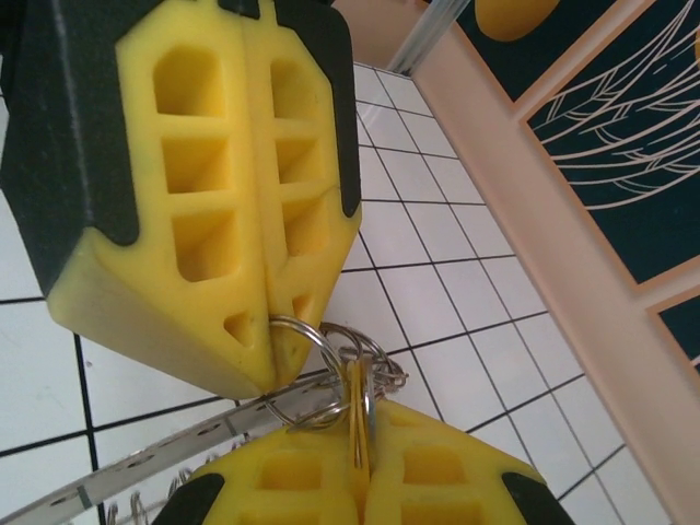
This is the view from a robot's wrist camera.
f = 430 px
Measured point to point, the keys @ column 358, row 410 and the spot at column 305, row 257 are 2.9 cm apart.
Between the spot at column 527, row 298 and the keys @ column 358, row 410, the one that comes first in depth is the keys @ column 358, row 410.
Measured from the camera, the spot at column 324, row 47 is 8.1 cm away.
Along the camera's viewing axis, the spot at column 440, row 232 is 61.0 cm out.
The depth of the spot at column 456, row 319 is 52.9 cm.
